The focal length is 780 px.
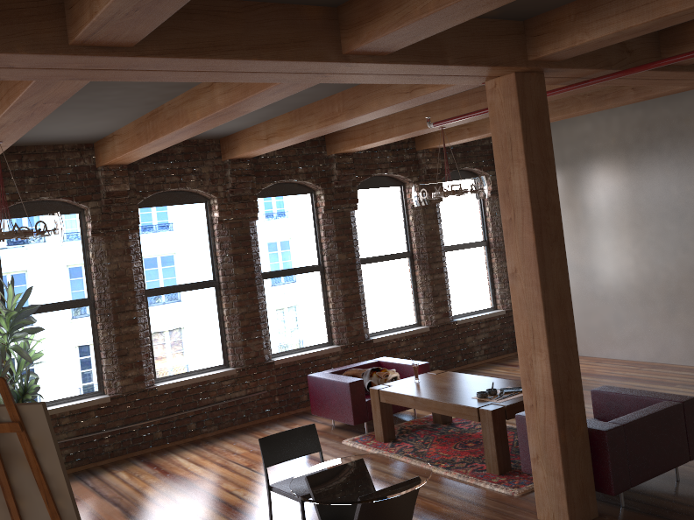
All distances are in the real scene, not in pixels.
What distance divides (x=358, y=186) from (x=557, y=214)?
529cm

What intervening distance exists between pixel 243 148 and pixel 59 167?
1941 millimetres

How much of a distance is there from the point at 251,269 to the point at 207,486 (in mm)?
2902

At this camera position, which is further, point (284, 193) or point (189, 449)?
point (284, 193)

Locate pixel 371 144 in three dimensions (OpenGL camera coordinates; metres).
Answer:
(0.30, 1.37, -9.11)

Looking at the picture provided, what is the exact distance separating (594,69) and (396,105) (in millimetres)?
1620

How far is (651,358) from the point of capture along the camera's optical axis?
10035 mm

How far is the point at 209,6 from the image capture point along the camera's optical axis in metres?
3.81

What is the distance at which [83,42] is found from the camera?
11.2ft

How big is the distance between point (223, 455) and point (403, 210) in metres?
4.35

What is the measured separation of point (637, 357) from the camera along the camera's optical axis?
10.2 metres

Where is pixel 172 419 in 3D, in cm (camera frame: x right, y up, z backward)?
(-194, -177, -875)

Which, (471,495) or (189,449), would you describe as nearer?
(471,495)

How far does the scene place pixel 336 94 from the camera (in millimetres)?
6935

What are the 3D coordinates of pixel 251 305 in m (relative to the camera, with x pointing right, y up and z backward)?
(-1.14, -0.53, -9.31)

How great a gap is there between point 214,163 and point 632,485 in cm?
571

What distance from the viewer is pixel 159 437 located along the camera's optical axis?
8.67 m

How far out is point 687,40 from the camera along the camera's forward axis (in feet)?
18.5

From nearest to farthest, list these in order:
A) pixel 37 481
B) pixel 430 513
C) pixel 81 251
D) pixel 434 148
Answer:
pixel 37 481
pixel 430 513
pixel 81 251
pixel 434 148

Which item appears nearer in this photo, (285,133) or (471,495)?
(471,495)

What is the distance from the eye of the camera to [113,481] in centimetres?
768

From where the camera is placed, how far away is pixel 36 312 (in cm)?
815

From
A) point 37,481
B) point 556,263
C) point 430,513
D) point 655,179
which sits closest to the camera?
point 37,481
